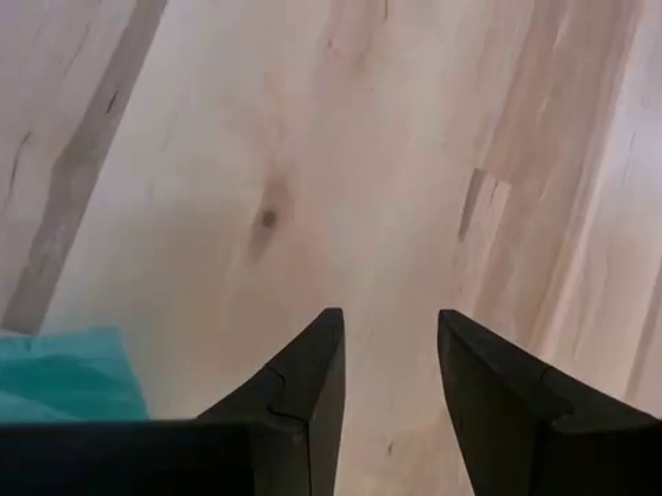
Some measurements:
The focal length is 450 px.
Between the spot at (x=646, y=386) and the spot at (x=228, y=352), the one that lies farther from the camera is the spot at (x=646, y=386).
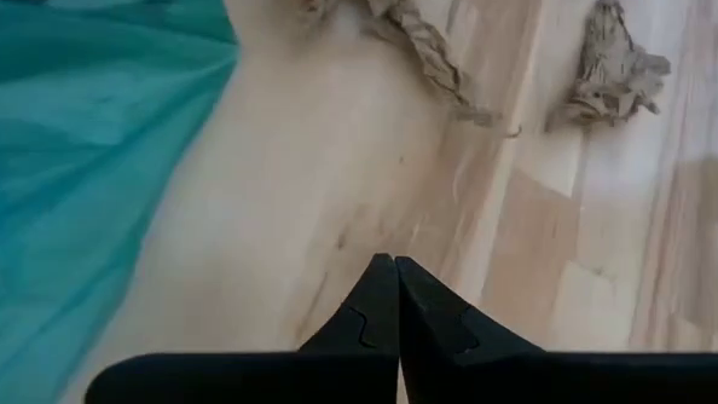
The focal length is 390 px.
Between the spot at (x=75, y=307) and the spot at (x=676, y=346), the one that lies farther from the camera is the spot at (x=676, y=346).
